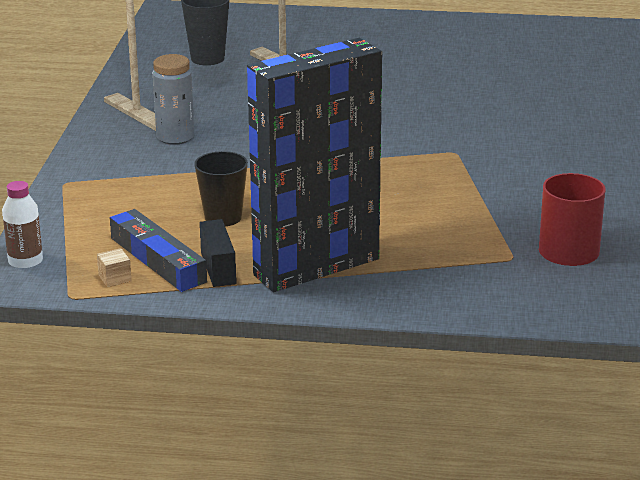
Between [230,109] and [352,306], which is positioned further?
[230,109]

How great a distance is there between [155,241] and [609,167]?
0.766 metres

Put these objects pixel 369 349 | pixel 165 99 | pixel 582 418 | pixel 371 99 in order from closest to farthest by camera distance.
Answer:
pixel 371 99
pixel 165 99
pixel 582 418
pixel 369 349

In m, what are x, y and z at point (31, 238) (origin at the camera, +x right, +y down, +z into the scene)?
(-0.412, -0.002, 2.278)

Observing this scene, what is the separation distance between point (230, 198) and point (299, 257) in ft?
0.646

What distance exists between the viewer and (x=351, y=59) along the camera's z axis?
2.128 meters

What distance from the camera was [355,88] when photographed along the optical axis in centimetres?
215.2

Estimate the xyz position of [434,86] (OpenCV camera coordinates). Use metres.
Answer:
(0.205, -0.274, 2.850)

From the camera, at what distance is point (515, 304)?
2201 mm

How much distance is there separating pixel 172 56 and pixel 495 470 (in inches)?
40.93

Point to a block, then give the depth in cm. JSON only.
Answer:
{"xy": [218, 252], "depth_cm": 222.1}

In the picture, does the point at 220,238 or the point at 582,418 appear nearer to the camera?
the point at 220,238

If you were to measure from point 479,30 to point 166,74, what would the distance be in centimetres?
76.0

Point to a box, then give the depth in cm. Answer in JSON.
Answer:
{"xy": [158, 250], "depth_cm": 225.8}

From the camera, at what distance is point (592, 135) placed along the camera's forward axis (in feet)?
8.760

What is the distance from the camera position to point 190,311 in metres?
2.190

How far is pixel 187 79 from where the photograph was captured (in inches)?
102.32

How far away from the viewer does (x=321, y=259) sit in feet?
7.380

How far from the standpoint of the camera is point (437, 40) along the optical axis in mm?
3039
